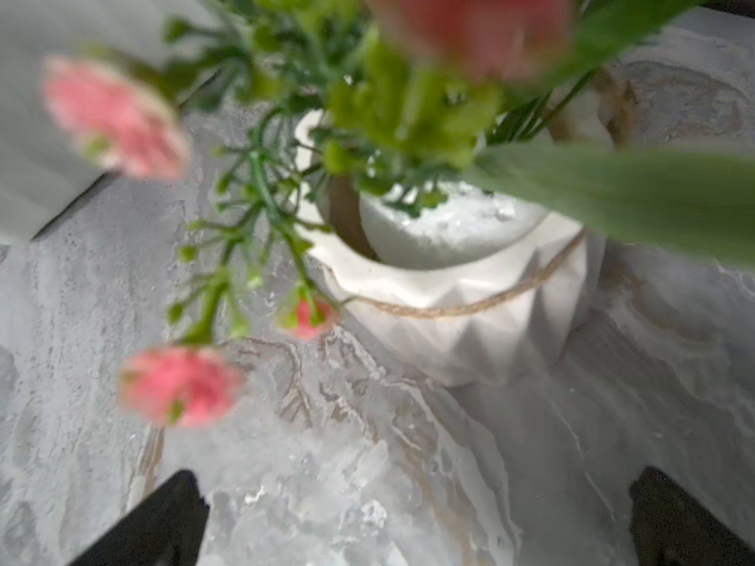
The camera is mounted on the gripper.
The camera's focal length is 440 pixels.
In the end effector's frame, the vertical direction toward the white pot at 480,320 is up.
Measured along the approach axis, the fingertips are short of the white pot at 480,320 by 0.8 in.
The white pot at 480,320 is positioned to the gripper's right.
